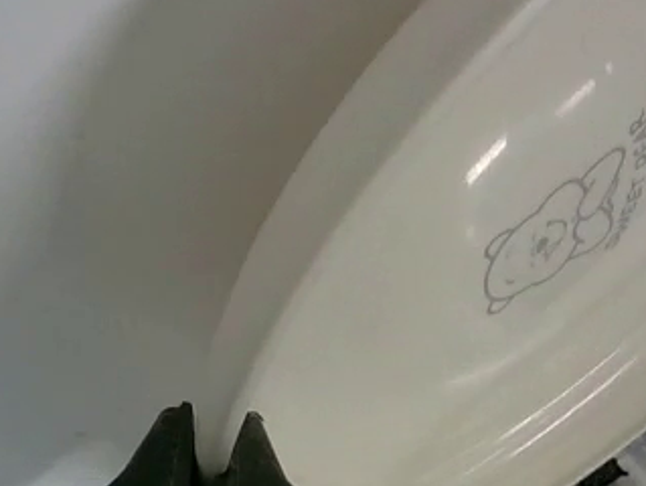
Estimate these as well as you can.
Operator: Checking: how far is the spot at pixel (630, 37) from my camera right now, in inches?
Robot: 6.5 in.
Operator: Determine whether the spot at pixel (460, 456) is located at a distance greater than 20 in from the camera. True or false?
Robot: false
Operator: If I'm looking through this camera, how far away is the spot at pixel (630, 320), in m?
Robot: Depth: 0.229 m.
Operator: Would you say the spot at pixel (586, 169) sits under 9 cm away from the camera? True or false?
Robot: false
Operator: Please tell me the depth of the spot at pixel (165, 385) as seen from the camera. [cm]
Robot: Depth: 17.6 cm.
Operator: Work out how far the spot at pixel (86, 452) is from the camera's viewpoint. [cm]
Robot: Roughly 17.7 cm from the viewpoint.
